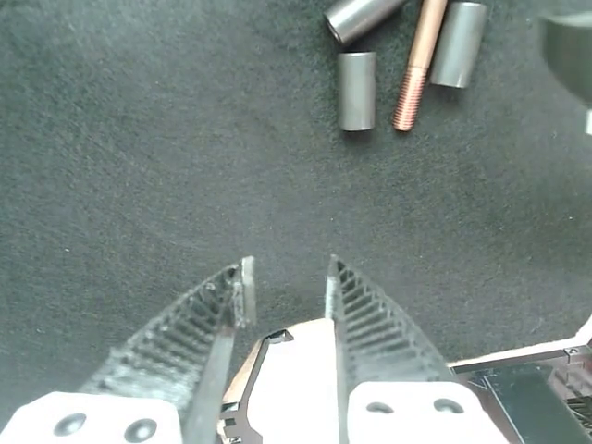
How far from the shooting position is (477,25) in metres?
0.18

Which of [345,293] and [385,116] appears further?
[385,116]

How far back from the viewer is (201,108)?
20.4cm

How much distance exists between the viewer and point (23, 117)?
0.21 m

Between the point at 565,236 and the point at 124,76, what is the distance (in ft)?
0.79

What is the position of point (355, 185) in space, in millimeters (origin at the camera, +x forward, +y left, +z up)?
(218, -36, 16)

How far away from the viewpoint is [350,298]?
0.11 meters

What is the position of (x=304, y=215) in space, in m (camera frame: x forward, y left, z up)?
(0.225, -0.009, 0.000)

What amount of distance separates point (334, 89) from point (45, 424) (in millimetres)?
173

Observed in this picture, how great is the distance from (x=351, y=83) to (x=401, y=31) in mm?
32

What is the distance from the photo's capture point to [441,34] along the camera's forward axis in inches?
7.43

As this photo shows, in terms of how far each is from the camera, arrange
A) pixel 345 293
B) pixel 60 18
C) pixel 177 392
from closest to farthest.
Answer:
pixel 177 392 < pixel 345 293 < pixel 60 18

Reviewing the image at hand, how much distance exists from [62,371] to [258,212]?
0.547 feet

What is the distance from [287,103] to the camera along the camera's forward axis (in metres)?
0.20

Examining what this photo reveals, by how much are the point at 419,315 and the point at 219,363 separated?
0.572 feet

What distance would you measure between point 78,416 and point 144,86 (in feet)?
0.53

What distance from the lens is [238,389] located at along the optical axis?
0.26 metres

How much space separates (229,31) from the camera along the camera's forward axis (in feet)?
0.63

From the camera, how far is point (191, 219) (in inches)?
8.89

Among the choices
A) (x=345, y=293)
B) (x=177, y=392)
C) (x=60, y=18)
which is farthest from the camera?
(x=60, y=18)

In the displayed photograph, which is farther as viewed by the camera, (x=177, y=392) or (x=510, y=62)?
(x=510, y=62)

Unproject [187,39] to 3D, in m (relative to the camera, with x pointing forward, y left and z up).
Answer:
(0.192, 0.045, 0.081)

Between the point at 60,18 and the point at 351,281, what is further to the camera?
the point at 60,18
